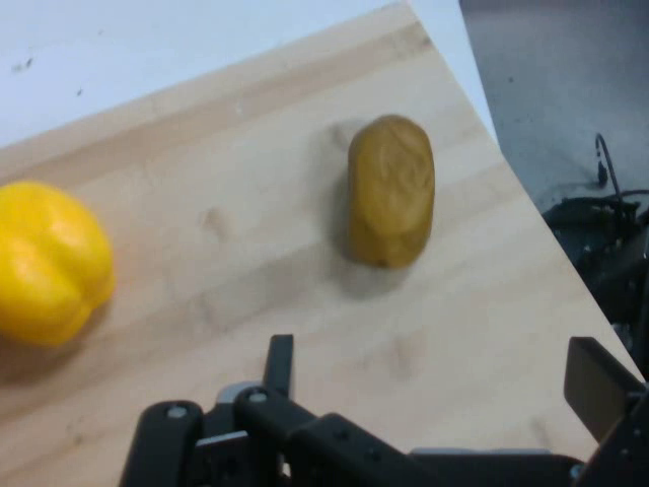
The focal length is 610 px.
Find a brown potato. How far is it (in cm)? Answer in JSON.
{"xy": [391, 190], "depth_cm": 32.7}
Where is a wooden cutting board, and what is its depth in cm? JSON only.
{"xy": [243, 253], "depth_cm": 37.0}
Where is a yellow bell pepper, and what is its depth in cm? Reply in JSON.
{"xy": [47, 264], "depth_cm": 29.4}
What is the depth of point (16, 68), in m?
0.409
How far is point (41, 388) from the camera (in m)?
0.339
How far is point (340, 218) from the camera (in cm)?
38.0
